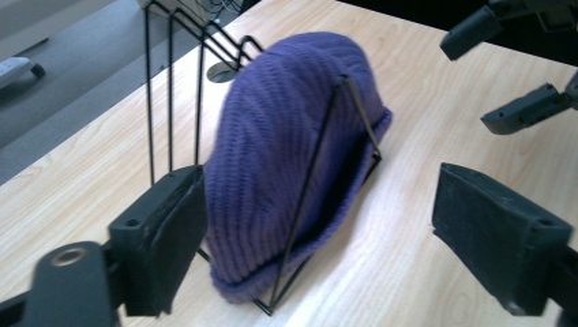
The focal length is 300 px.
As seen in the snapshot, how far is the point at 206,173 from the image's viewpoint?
0.15m

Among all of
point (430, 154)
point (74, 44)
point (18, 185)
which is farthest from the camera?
point (74, 44)

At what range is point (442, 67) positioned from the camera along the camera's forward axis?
396mm

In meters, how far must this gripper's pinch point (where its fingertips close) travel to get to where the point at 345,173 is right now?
0.16

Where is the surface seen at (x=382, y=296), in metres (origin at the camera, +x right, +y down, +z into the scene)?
(0.078, 0.111, 0.246)

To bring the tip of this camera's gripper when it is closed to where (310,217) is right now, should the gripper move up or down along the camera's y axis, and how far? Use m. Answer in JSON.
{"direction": "down", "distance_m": 0.034}

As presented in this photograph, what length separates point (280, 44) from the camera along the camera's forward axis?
157mm

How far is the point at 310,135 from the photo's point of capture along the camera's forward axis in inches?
6.59

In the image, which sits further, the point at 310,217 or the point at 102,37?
the point at 102,37

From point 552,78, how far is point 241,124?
425 millimetres

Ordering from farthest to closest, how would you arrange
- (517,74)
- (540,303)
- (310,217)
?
(517,74) > (310,217) > (540,303)

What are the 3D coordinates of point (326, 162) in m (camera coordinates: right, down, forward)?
(0.028, -0.001, 0.221)

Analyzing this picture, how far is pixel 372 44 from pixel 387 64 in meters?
0.05

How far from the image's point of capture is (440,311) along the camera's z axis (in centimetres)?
23.6

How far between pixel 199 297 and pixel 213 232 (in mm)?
132

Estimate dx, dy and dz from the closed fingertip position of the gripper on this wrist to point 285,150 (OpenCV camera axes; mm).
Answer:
(-12, -14, 45)

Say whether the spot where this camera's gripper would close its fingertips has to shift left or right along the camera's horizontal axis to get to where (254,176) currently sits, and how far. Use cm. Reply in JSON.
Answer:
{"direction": "left", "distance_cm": 2.7}

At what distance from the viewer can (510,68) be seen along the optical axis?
15.07 inches

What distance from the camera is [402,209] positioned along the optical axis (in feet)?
0.95

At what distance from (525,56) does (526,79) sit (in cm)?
4.9

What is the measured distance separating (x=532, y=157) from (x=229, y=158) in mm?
328

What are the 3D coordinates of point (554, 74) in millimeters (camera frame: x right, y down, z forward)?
(333, -113, 369)

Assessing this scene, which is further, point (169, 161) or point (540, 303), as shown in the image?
point (169, 161)

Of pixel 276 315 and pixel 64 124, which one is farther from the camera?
pixel 64 124

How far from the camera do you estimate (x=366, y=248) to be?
0.885ft

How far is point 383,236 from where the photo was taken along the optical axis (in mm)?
275

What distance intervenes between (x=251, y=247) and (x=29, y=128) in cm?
152.8
